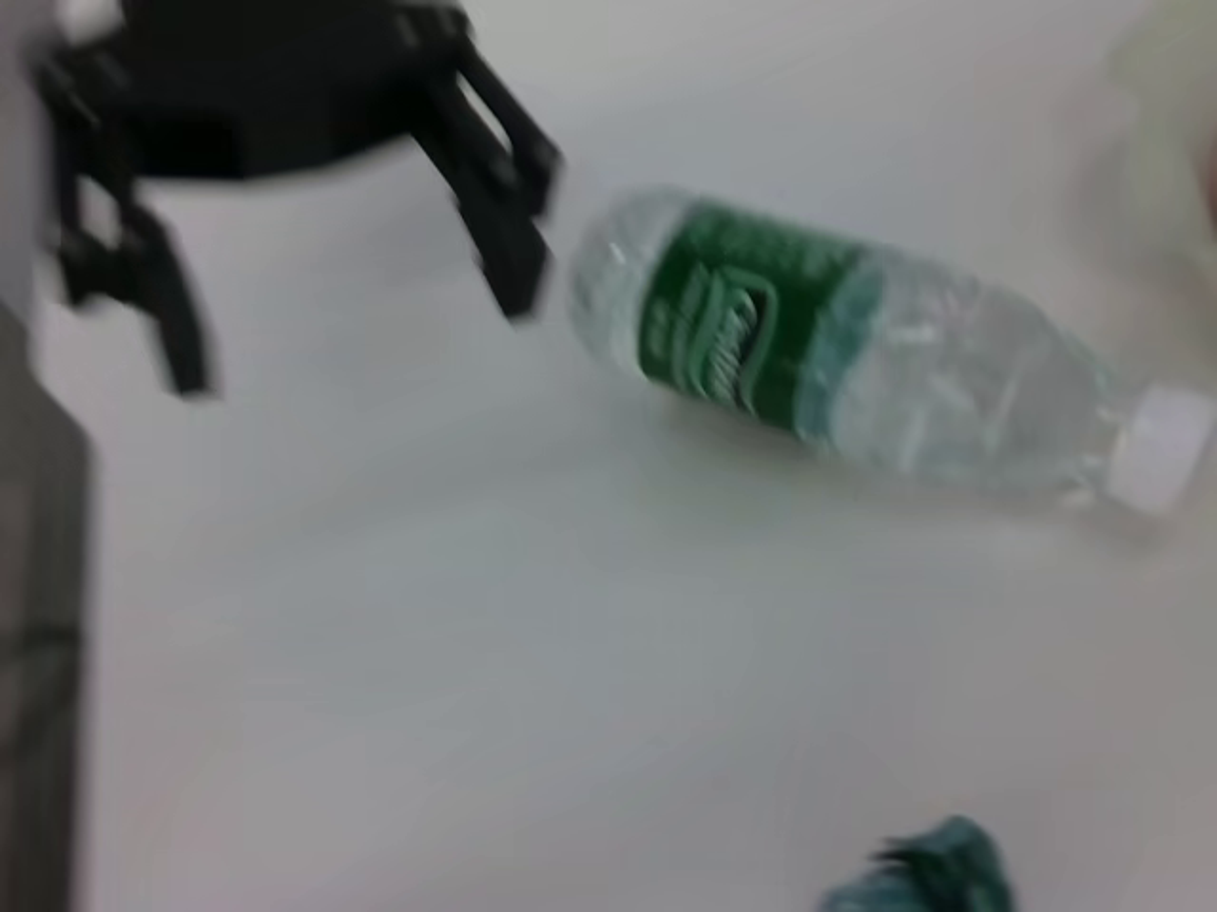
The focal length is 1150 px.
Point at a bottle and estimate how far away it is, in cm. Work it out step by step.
Pixel: (909, 369)
Endpoints: (848, 461), (926, 261)
Span in the image = √((926 − 848)² + (461 − 261)²) = 215 px
True span ≈ 5.9 cm
Depth = focal length × true span / span in the image = 1150 × 5.9 / 215 = 31.6 cm
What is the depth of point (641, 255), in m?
0.343
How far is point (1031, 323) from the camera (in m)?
0.306
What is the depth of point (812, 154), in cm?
44.6
